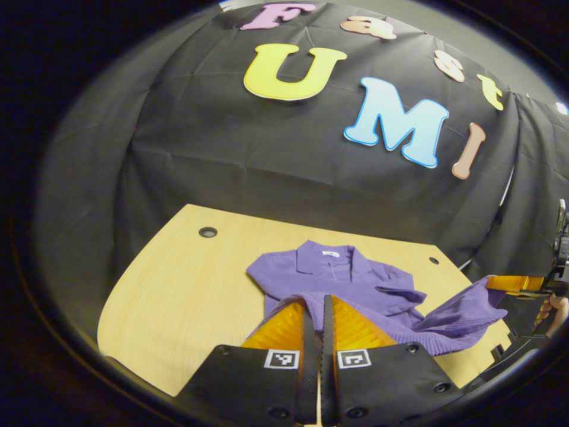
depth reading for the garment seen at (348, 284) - 17.5 inches
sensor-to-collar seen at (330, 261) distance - 21.5 inches
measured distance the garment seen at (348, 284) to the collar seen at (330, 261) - 4.5 inches
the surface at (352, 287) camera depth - 17.1 inches
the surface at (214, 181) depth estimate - 28.1 inches
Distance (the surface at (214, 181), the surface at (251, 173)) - 6.4 inches
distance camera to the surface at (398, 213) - 27.4 inches
